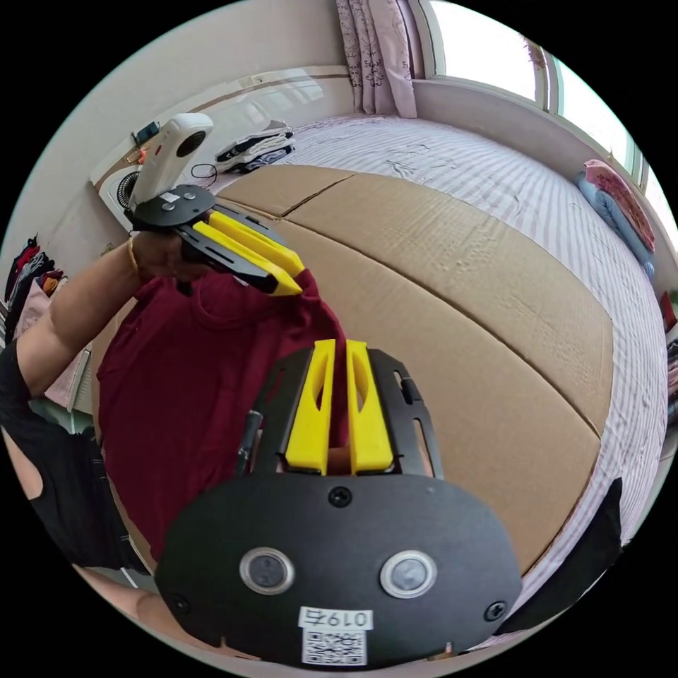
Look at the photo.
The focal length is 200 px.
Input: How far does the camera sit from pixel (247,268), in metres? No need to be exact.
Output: Around 0.15 metres.
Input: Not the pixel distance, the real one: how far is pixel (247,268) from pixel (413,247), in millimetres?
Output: Best guess: 200 millimetres.
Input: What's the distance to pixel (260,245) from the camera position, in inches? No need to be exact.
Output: Roughly 7 inches from the viewpoint.
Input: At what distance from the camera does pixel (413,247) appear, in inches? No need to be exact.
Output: Close to 9 inches.
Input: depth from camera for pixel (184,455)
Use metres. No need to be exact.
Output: 0.16 metres.
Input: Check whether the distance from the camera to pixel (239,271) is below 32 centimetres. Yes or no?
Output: Yes
